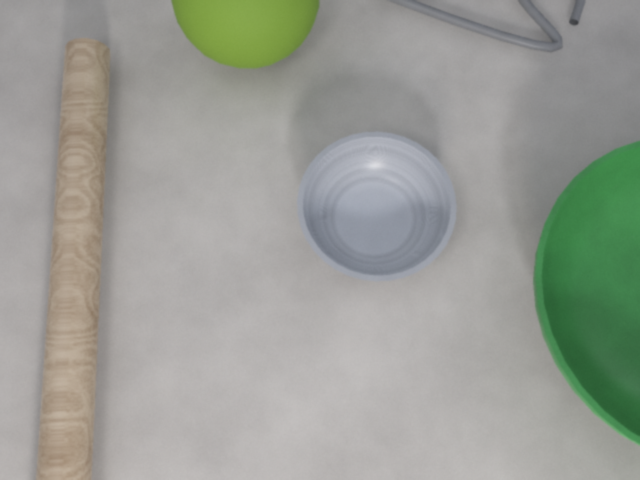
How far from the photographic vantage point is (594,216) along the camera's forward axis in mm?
371

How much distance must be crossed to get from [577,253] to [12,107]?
1.074 ft

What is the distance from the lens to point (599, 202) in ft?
1.212

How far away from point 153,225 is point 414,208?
14.3cm

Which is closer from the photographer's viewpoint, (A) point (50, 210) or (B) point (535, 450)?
(B) point (535, 450)

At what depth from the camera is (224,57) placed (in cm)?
37.4

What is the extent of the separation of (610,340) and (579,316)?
20 millimetres

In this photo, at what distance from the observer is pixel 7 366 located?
0.359m

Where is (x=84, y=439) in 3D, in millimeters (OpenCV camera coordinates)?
(-111, 94, 329)

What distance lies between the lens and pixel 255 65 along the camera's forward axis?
0.382 metres

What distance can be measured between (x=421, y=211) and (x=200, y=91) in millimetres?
147

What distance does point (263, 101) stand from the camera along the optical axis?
40.6 centimetres

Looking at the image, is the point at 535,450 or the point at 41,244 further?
the point at 41,244

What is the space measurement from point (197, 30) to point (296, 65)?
0.071 meters

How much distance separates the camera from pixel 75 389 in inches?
13.08

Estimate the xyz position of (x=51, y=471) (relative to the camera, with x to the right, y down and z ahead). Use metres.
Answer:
(-0.123, 0.106, 0.319)

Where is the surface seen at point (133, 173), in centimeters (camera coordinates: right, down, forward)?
(-10.5, -3.7, 39.2)

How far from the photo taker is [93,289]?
0.352 meters

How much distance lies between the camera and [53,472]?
0.319 m

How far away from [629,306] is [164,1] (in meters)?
0.321
